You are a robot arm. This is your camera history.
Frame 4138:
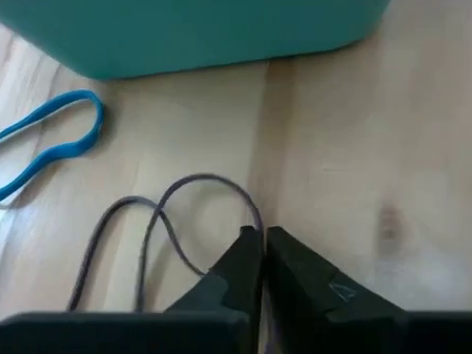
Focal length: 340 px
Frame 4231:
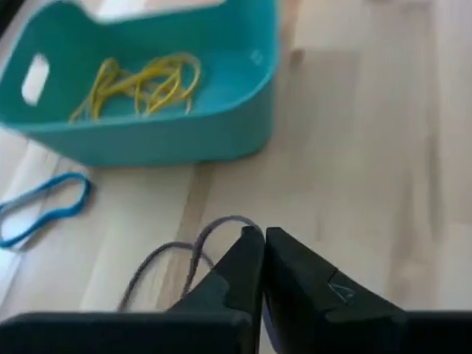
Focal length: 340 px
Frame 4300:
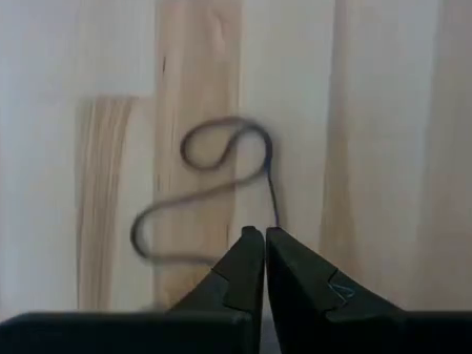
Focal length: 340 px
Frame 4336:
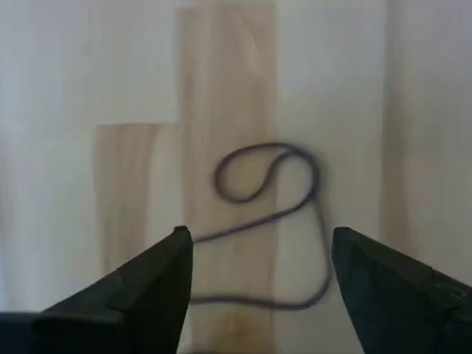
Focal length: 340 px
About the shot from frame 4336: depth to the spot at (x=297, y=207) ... 6 inches
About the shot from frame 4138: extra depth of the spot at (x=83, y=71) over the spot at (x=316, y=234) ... 1 inch
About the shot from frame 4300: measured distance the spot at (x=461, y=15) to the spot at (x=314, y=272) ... 6 inches
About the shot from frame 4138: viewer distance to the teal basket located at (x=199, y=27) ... 4 inches
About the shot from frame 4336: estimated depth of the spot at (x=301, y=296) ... 6 inches
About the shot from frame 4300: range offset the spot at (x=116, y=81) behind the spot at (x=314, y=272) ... 4 inches
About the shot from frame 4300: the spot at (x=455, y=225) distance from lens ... 7 inches
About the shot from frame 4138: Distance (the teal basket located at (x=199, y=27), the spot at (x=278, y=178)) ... 2 inches
